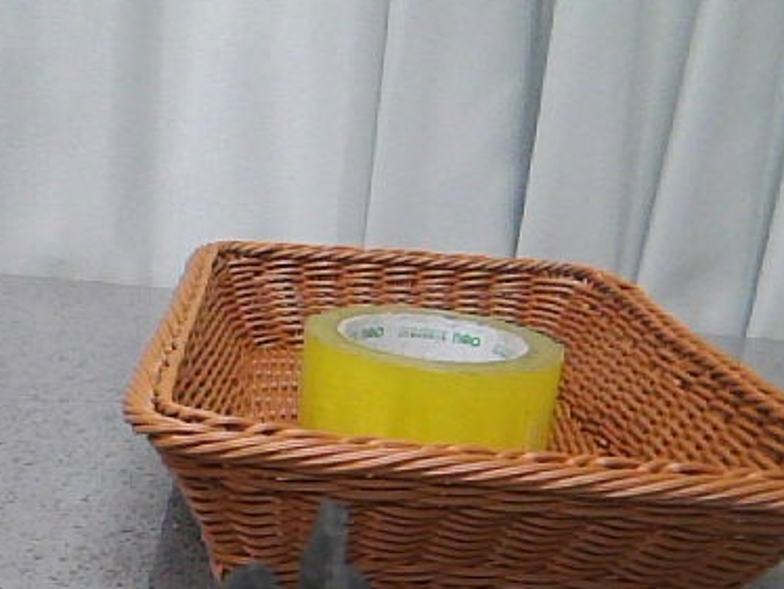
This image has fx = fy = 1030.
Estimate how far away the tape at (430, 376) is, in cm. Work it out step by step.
Real size ≈ 10.3 cm
Edge pixels: (303, 364), (555, 389)
Size in the image = √((555 − 303)² + (389 − 364)²) = 253 px
Depth = focal length × real size / size in the image = 1030 × 10.3 / 253 = 41.9 cm
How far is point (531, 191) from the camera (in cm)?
76.1
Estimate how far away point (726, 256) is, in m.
0.799
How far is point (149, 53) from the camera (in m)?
0.731
